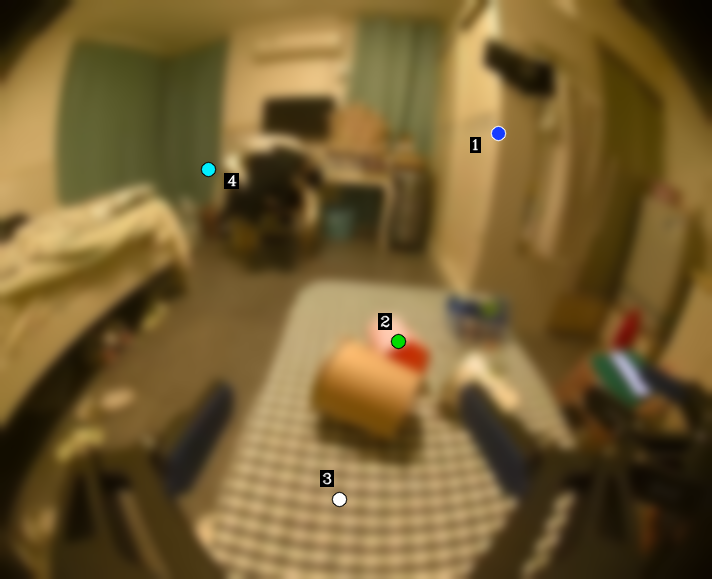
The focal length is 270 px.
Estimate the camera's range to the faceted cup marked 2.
Looks like 0.31 meters.
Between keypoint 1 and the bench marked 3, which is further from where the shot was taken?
Keypoint 1 is the more distant one.
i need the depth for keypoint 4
Approximately 2.62 meters.
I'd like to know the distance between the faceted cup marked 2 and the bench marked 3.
Just about 0.18 meters.
